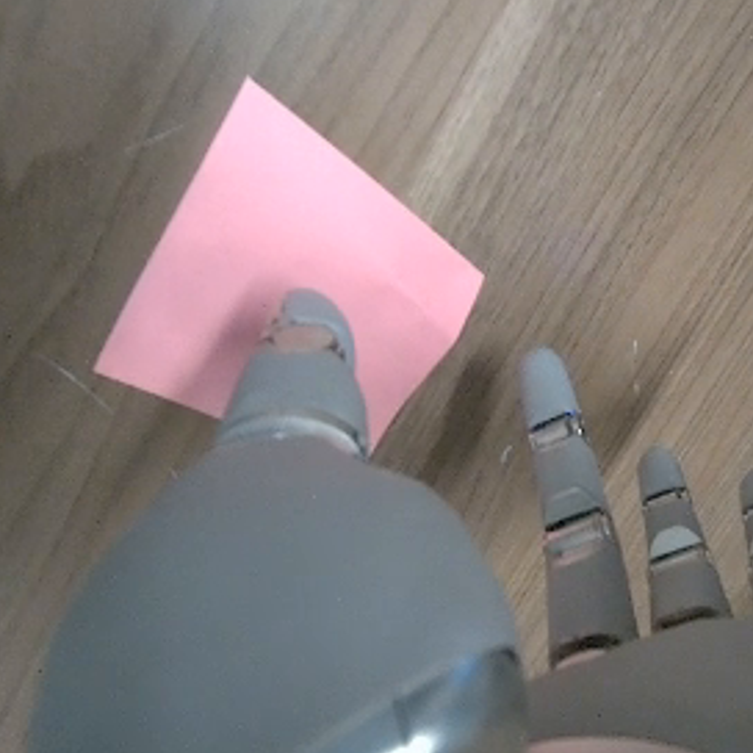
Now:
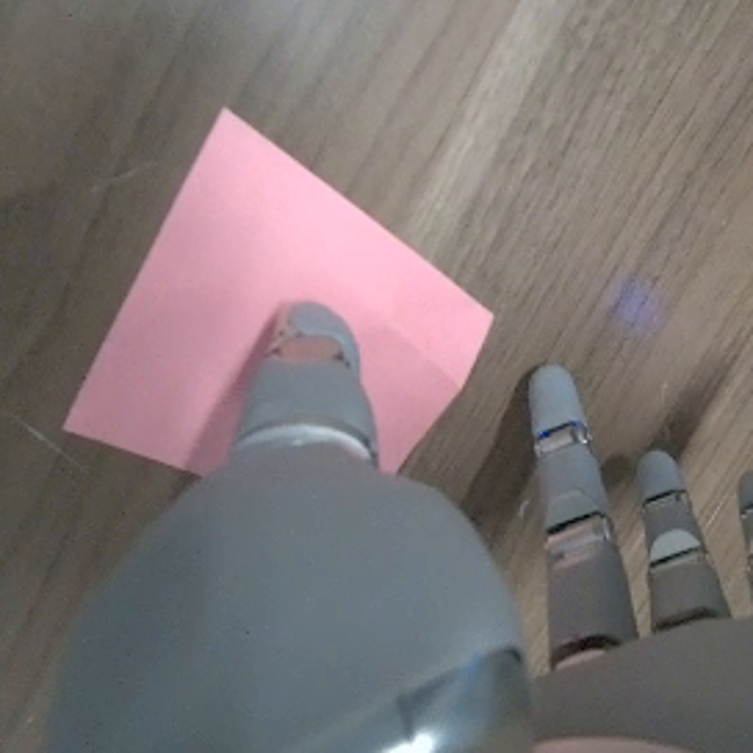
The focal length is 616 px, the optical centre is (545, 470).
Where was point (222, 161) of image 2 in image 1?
[245, 127]
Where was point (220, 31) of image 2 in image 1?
[245, 6]
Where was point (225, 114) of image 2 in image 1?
[248, 83]
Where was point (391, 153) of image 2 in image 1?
[397, 123]
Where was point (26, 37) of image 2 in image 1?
[70, 6]
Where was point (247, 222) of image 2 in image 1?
[265, 184]
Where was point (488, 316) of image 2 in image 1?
[479, 277]
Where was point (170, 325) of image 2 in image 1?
[192, 277]
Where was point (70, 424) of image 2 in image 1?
[100, 367]
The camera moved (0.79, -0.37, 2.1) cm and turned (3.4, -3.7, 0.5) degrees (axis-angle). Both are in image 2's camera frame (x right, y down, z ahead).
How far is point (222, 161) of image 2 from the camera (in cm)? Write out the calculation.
Same point in image 1: (245, 127)
Lens distortion: small, but non-square pixels can throw off triangulation
Estimated depth ≈ 13.5 cm
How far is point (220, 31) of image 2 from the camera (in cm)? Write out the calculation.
Same point in image 1: (245, 6)
Lens distortion: small, but non-square pixels can throw off triangulation
Estimated depth ≈ 12.6 cm
